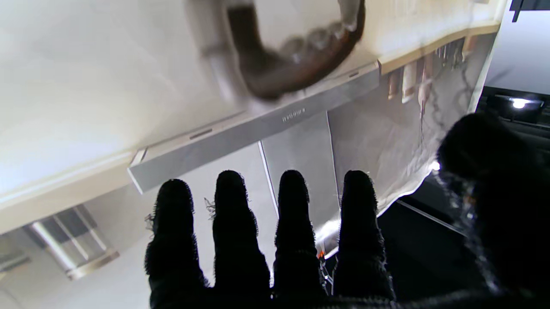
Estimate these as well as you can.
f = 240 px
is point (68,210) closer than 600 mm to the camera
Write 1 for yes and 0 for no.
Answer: 1
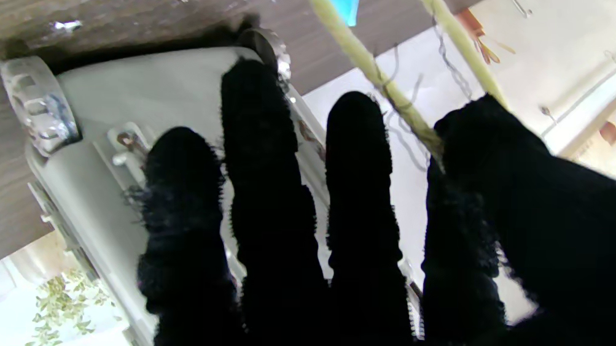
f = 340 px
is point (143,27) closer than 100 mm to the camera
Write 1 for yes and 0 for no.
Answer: 0
